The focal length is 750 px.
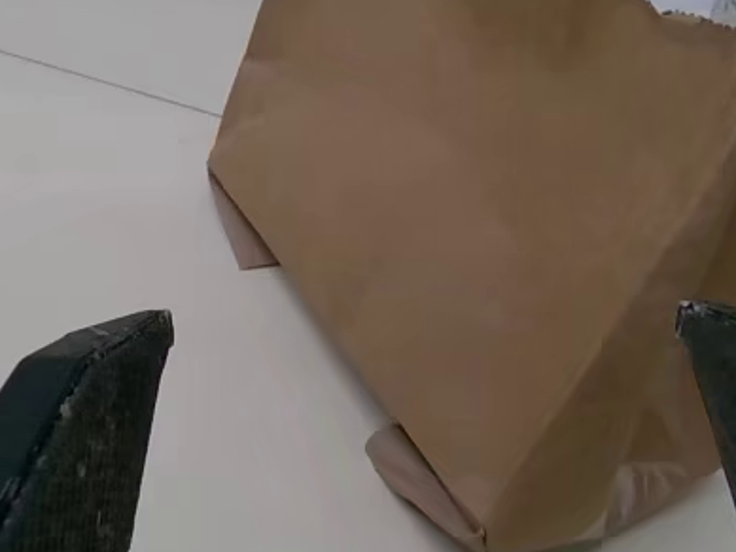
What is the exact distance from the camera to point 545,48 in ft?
0.624

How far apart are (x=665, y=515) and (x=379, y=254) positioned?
110 millimetres

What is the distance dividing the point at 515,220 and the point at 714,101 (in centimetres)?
5.5

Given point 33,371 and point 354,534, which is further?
point 354,534

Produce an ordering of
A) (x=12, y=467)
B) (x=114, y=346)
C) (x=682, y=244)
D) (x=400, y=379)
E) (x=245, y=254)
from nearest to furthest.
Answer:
(x=12, y=467), (x=114, y=346), (x=682, y=244), (x=400, y=379), (x=245, y=254)

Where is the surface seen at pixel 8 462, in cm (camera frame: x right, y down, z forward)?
(-3.1, 1.6, 6.3)

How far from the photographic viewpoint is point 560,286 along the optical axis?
17.7 centimetres

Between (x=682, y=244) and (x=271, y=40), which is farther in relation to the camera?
(x=271, y=40)

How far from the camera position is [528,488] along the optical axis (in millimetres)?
180

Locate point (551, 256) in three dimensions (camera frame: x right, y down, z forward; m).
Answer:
(0.044, -0.005, 0.180)

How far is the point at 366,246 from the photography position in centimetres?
23.2

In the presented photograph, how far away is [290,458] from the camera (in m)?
0.207

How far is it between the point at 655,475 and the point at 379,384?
0.258 feet

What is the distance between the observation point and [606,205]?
0.558 ft

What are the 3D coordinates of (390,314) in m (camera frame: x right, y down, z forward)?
(0.007, 0.012, 0.220)

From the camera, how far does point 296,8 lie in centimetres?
27.7

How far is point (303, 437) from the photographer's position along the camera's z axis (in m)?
0.215

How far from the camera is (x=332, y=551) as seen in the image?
0.185 m

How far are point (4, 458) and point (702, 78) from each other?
0.148 m

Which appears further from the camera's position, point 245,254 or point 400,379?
point 245,254

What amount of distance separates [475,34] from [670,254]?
9.0cm

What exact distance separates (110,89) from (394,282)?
0.227 m

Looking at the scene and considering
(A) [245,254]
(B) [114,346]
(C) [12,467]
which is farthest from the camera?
(A) [245,254]
